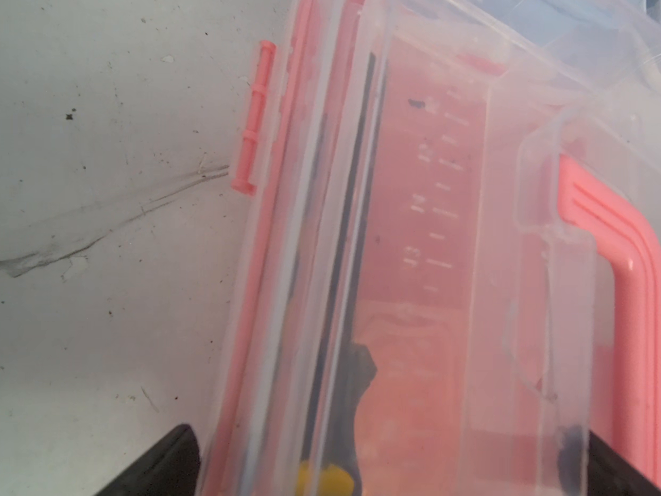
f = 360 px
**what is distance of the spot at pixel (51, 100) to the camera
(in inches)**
About 6.8 inches.

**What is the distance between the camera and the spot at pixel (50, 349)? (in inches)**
About 6.4 inches.

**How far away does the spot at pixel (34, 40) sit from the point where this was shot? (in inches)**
About 6.8 inches.

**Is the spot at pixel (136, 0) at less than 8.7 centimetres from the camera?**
No.

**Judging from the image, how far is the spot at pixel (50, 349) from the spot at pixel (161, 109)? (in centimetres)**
About 10.6 centimetres.

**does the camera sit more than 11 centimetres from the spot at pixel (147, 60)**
Yes.

